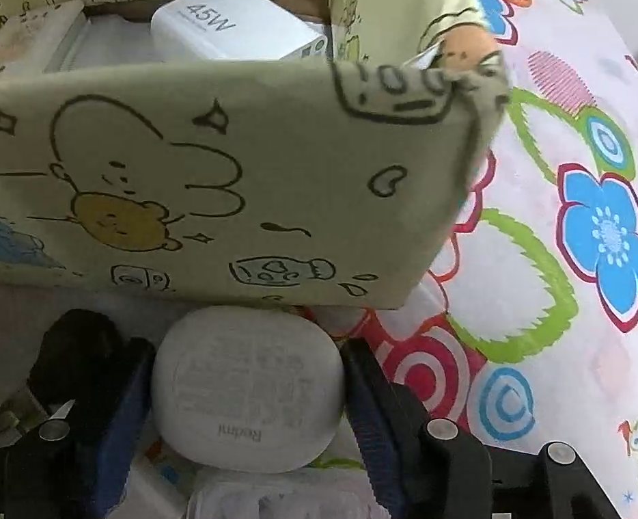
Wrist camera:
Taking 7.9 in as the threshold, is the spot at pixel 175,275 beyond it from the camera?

no

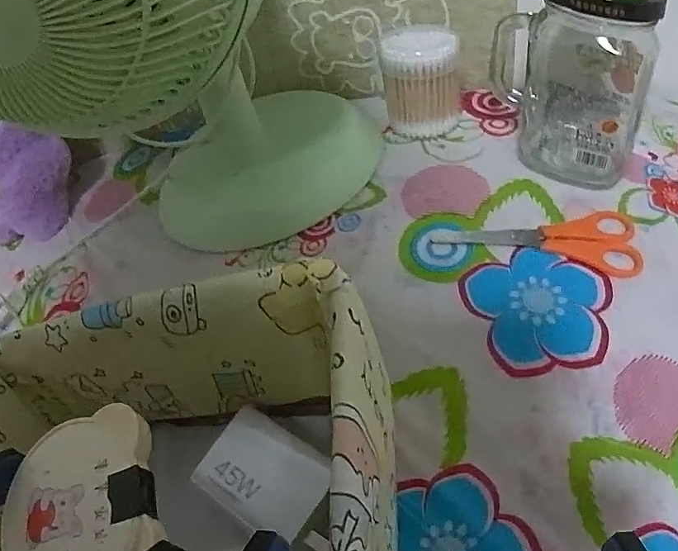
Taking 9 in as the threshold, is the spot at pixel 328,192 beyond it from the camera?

yes

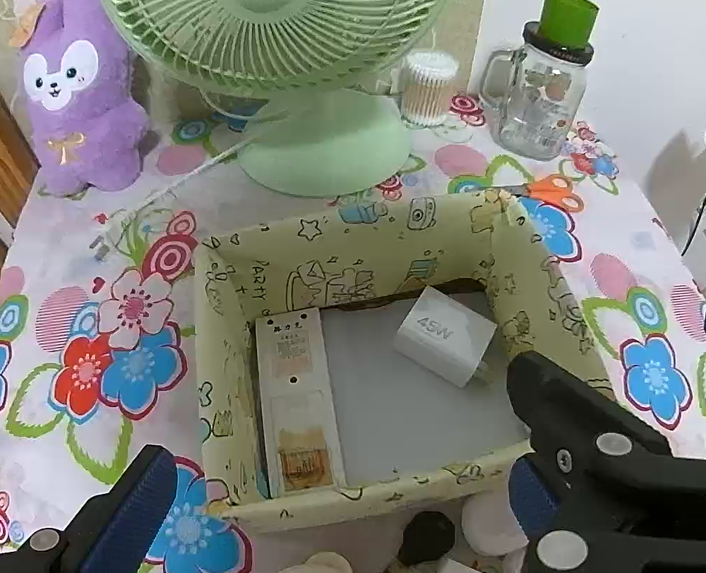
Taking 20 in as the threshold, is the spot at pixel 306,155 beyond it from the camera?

no

